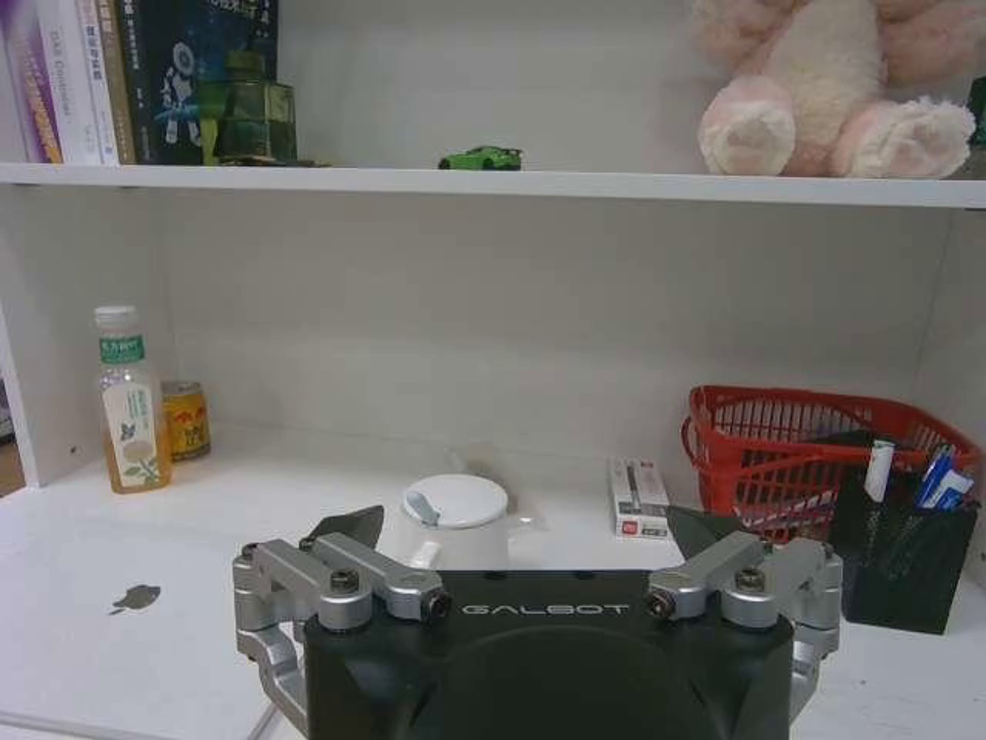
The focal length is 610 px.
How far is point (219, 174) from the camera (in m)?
0.528
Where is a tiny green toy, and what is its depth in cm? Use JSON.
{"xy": [484, 158], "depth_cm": 54.4}
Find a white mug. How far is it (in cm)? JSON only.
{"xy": [453, 515], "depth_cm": 45.6}
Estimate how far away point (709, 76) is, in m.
0.644
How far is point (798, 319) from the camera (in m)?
0.694
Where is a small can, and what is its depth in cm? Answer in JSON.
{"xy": [187, 412], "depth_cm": 73.1}
